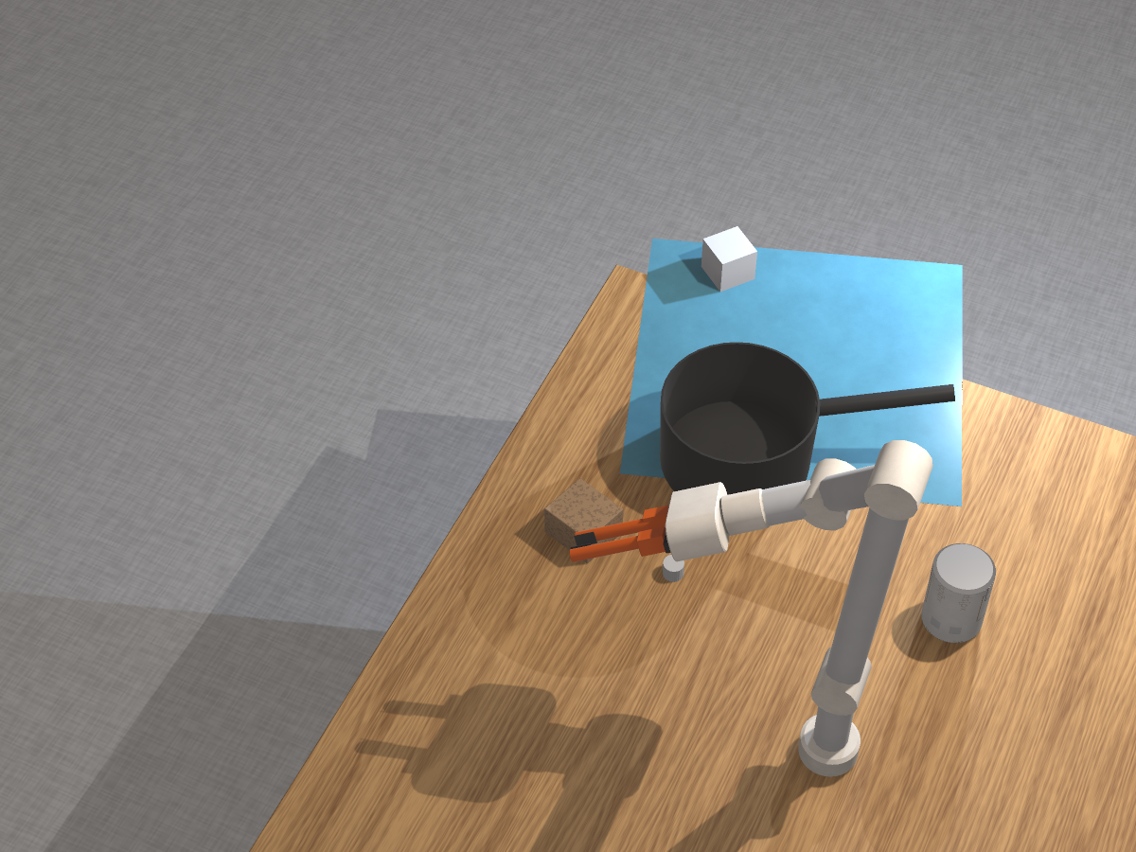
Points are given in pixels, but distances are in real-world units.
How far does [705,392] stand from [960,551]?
432 mm

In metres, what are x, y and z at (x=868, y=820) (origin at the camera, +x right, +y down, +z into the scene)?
(0.340, 0.447, 2.287)

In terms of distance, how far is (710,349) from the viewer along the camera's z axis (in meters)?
2.594

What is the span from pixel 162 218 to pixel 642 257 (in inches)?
37.52

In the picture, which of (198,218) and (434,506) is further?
(198,218)

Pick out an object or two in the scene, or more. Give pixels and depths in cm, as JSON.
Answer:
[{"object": "cap", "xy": [672, 569], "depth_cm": 248.3}, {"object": "box", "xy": [579, 513], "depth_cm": 250.2}]

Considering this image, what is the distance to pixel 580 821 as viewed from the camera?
2287 mm

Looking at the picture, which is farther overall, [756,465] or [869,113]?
[869,113]

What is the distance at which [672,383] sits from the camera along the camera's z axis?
8.473ft

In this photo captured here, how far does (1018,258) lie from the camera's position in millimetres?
3915

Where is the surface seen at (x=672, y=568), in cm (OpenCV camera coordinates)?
(12.9, 17.5, 248.4)

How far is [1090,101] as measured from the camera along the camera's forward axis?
13.793ft

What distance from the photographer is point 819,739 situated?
2.297m

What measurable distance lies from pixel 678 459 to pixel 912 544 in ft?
1.025

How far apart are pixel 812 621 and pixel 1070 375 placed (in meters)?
1.451

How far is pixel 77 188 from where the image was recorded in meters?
4.047

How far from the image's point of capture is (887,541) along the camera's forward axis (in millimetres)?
1983

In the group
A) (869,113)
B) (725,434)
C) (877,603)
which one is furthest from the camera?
(869,113)
